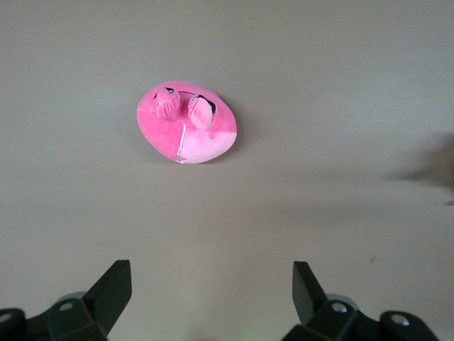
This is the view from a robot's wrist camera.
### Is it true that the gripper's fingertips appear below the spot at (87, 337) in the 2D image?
no

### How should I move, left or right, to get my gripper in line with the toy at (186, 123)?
left

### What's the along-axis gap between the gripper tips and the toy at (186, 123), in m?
0.31 metres

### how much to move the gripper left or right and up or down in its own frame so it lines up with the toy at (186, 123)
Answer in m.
left by 0.06 metres, up by 0.12 metres

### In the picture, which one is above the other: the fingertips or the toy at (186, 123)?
the toy at (186, 123)

